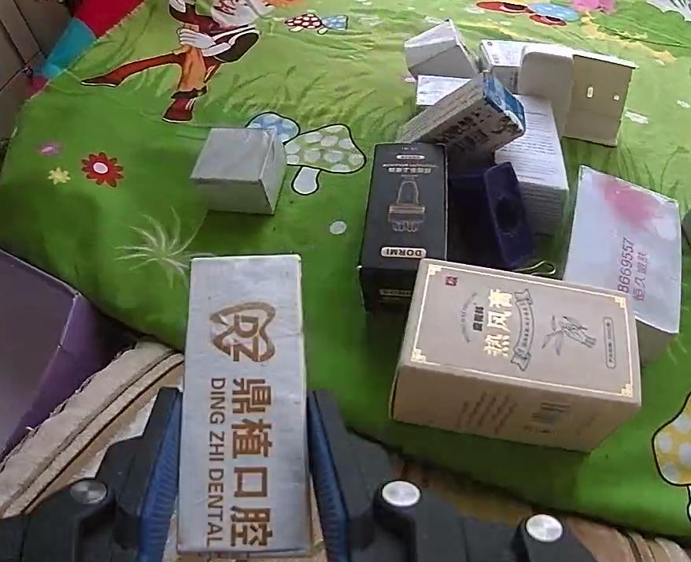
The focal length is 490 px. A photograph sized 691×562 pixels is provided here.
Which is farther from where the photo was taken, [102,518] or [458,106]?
[458,106]

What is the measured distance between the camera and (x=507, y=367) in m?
0.163

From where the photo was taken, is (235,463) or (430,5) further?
(430,5)

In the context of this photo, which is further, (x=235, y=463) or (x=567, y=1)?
(x=567, y=1)

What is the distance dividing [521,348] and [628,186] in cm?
13.7

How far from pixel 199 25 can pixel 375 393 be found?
398 millimetres

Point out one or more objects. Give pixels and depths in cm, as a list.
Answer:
- dozen loose boxes [514,352]: 16.7 cm
- dental box [245,400]: 11.2 cm

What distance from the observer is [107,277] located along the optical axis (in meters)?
0.259

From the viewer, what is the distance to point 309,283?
25.2cm

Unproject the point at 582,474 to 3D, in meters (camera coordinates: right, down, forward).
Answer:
(0.107, 0.082, 0.181)

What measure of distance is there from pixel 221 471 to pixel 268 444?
0.042 ft

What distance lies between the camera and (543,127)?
26.0cm

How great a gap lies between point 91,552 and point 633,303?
8.69 inches

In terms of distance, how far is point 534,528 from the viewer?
72mm

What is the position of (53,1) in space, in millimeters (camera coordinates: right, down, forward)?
(-364, -374, 471)

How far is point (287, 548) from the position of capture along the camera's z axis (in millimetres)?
96

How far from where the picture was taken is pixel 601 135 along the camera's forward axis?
30.0cm

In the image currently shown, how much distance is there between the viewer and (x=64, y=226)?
278 mm
